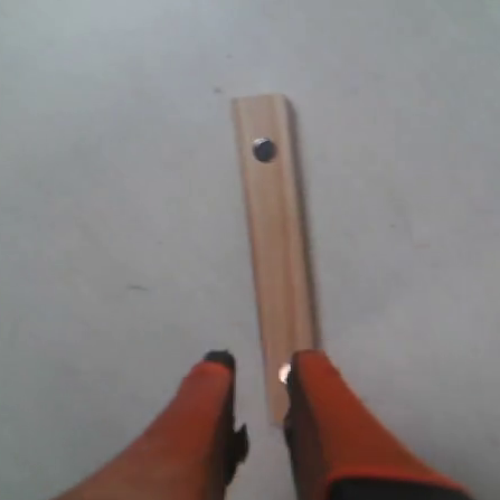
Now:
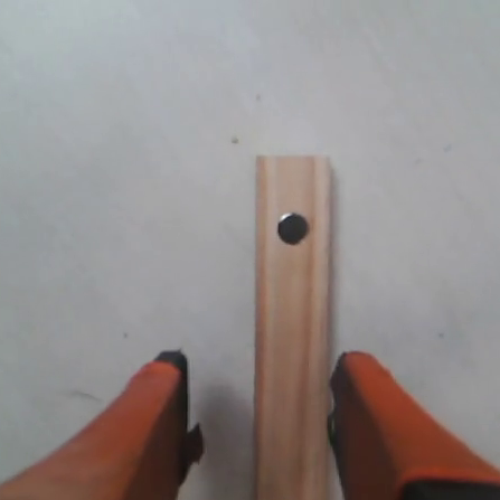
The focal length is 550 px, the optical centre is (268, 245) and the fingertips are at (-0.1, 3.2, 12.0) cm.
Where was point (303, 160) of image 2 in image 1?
[265, 98]
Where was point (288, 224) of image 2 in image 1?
[261, 147]
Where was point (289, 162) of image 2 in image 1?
[255, 101]
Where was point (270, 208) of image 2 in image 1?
[246, 137]
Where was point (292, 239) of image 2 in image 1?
[265, 159]
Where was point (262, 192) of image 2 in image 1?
[238, 126]
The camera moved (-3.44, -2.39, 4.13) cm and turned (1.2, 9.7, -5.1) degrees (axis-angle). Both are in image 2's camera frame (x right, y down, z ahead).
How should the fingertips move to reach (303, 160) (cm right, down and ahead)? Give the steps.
Match in image 1: (265, 98)
Lens distortion: small
With the camera's turn undone = (265, 98) rotated by (-1.2, -9.7, 5.1) degrees = (184, 105)
Disparity in x = 184 - 303 = -119 px
Pixels from centre = 184 - 268 = -84 px
Depth = (focal length × move right - pixels from centre × move ahead) / disparity = (550 × (-3.44) - (-84) × 4.13) / (-119) = (-1892 - (-346.92)) / (-119) = -1545.08 / (-119) = 13.0 cm
Right of the camera = (x - centre x) × depth / focal length = (303 - 268) × 13.0 / 550 = 0.8 cm
Down from the camera = (y - centre y) × depth / focal length = (160 - 245) × 13.0 / 550 = -2.0 cm
Offset = (right, down, depth) - fingertips = (0.8, -2.0, 13.0) - (-0.1, 3.2, 12.0) = (0.9, -5.2, 1.0) cm
Between the fingers? no
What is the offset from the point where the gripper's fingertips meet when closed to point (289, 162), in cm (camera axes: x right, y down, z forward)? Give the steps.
Match in image 1: (255, 101)
Lens distortion: small
With the camera's turn undone = (255, 101) rotated by (-1.2, -9.7, 5.1) degrees = (174, 106)
Disparity in x = 174 - 289 = -115 px
Pixels from centre = 174 - 268 = -94 px
Depth = (focal length × move right - pixels from centre × move ahead) / disparity = (550 × (-3.44) - (-94) × 4.13) / (-115) = (-1892 - (-388.22)) / (-115) = -1503.78 / (-115) = 13.1 cm
Right of the camera = (x - centre x) × depth / focal length = (289 - 268) × 13.1 / 550 = 0.5 cm
Down from the camera = (y - centre y) × depth / focal length = (162 - 245) × 13.1 / 550 = -2.0 cm
Offset = (right, down, depth) - fingertips = (0.5, -2.0, 13.1) - (-0.1, 3.2, 12.0) = (0.6, -5.2, 1.1) cm
Between the fingers? no
